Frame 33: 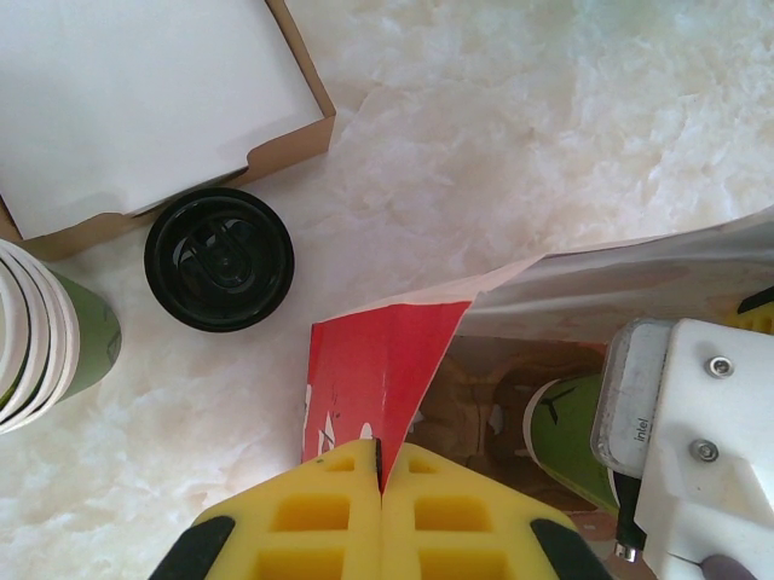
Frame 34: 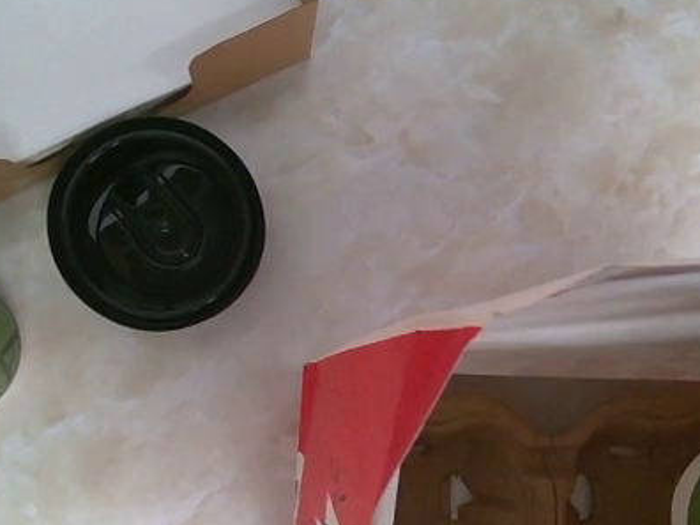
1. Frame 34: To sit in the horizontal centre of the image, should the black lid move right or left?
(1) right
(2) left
(1)
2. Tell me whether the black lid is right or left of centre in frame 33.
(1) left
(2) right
(1)
